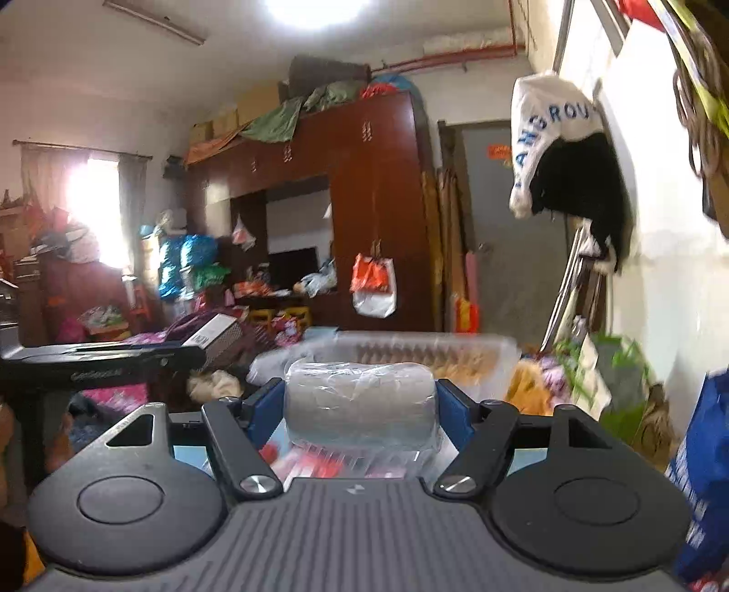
Q: Tell me the distance from the camera to the spot at 341,113. No need to be exact.
A: 9ft
Q: Guess how far the spot at 157,212 is from the lens. No need to be exact.
A: 12ft
Q: Between the spot at 471,212 and the spot at 256,145, which is nearer the lens?
A: the spot at 471,212
Q: please estimate depth for the spot at 419,276
No need to be exact.
A: 8ft
Q: For this photo, is the spot at 444,346 or the spot at 356,149 closer to the camera?
A: the spot at 444,346
